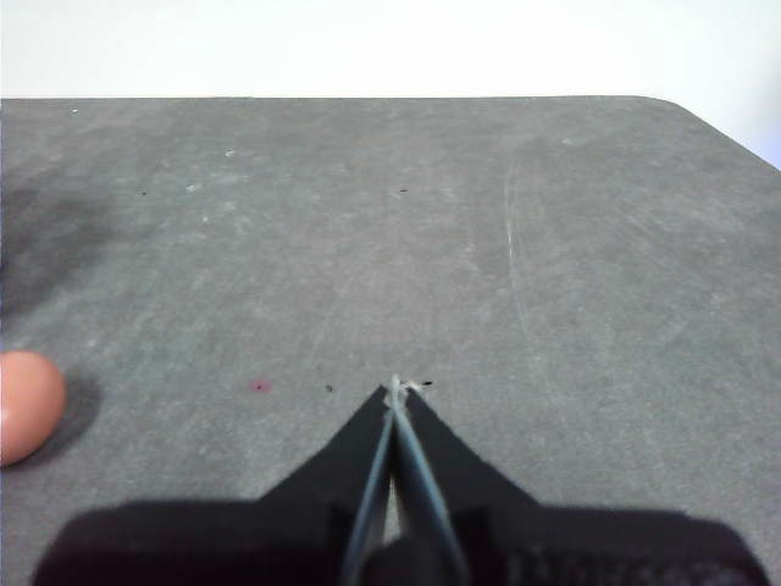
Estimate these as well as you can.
How far do the fingertips need to slide left or right to match up with the egg? In cm, please.
Answer: left by 16.4 centimeters
What's the z-distance of the egg from the camera? In cm, please.
Answer: 24.6 centimeters
